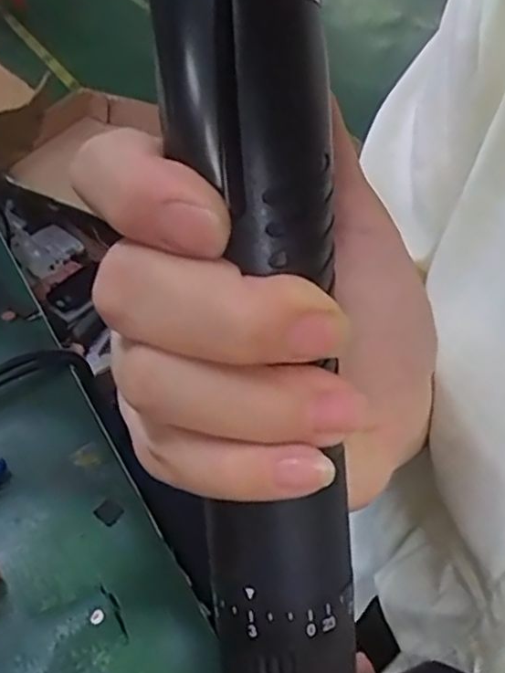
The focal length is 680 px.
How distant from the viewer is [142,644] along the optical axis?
30.1 centimetres

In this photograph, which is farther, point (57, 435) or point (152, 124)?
point (152, 124)

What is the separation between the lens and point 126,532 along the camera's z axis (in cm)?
34.4

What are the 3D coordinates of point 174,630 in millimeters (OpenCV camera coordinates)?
(-35, 131, 306)

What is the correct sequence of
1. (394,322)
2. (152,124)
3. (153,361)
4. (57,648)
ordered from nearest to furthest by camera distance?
(153,361), (394,322), (57,648), (152,124)

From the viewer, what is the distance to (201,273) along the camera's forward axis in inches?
5.43

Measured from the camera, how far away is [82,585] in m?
0.32

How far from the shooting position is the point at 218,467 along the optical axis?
0.14 metres

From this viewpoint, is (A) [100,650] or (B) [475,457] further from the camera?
(A) [100,650]

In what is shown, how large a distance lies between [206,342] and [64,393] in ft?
0.97

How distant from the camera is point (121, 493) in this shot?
35.9 cm

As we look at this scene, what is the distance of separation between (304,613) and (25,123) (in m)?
0.56

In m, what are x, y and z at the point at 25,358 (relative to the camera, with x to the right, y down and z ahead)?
(-0.139, 0.013, 0.415)

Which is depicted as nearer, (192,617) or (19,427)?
(192,617)

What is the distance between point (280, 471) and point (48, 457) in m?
0.26

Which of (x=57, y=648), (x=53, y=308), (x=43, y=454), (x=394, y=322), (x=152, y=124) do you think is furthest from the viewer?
(x=152, y=124)

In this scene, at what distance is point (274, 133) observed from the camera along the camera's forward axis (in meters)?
0.14

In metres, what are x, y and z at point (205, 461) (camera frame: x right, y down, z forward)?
(-0.010, 0.026, 0.144)

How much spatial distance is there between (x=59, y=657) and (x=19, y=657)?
1.7 cm

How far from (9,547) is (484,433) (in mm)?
233

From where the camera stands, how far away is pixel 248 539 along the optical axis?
0.16 meters

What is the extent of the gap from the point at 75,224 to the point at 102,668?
75.7cm

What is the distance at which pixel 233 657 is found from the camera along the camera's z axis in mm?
164
